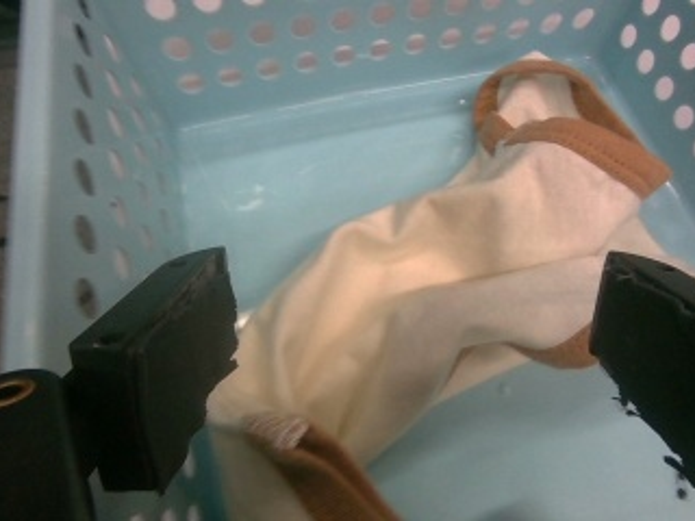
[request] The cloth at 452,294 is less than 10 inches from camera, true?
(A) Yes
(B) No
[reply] (A) Yes
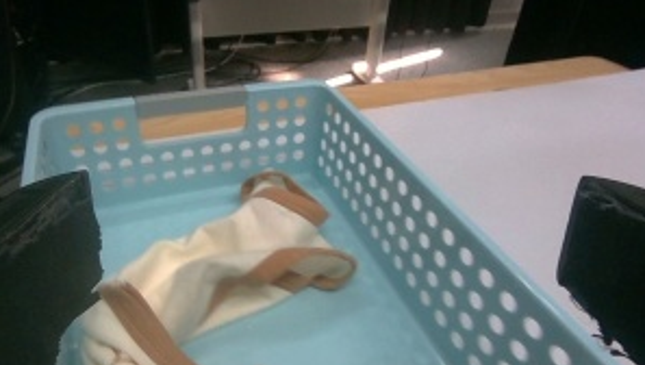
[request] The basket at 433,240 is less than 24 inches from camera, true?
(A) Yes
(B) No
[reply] (A) Yes
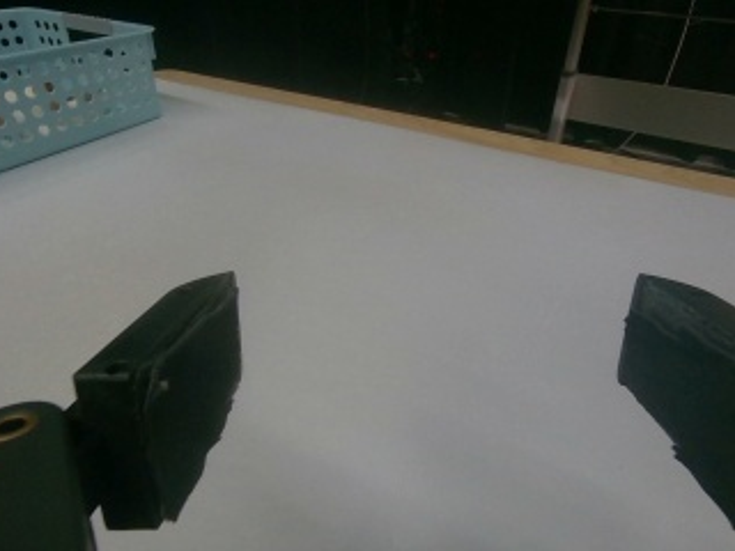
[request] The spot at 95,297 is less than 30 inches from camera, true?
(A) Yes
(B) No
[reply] (A) Yes
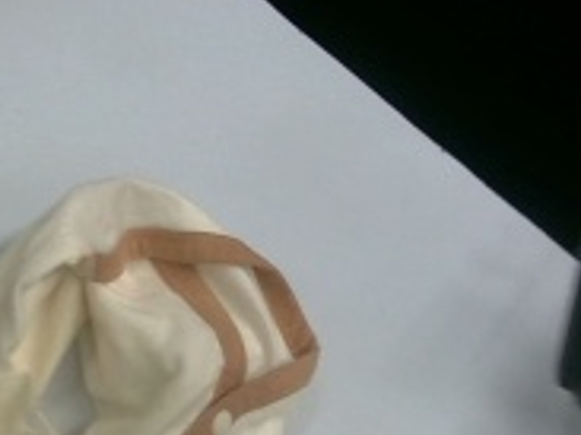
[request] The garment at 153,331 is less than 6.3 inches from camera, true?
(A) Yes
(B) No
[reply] (B) No
